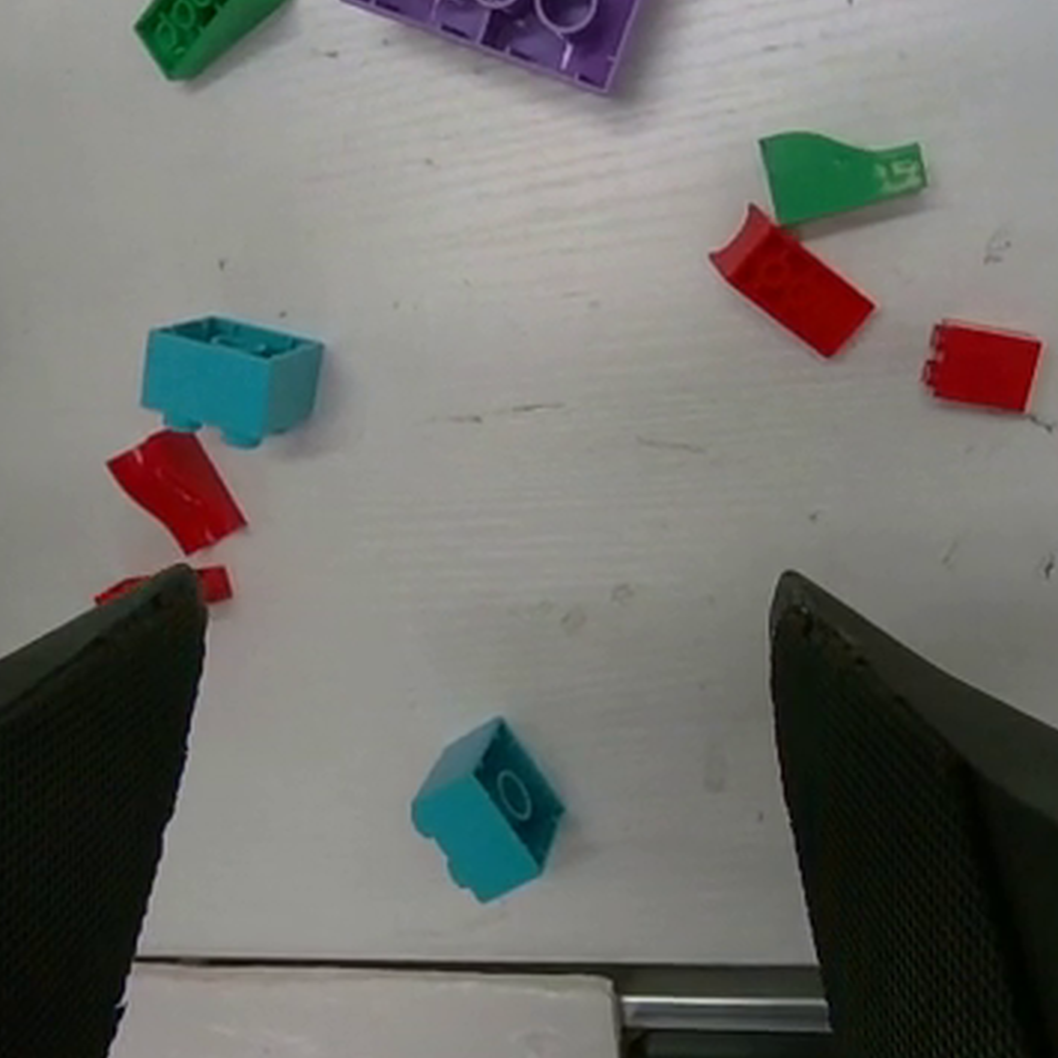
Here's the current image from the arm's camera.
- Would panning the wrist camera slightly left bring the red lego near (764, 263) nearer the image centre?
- no
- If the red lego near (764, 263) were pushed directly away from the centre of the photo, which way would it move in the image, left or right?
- right
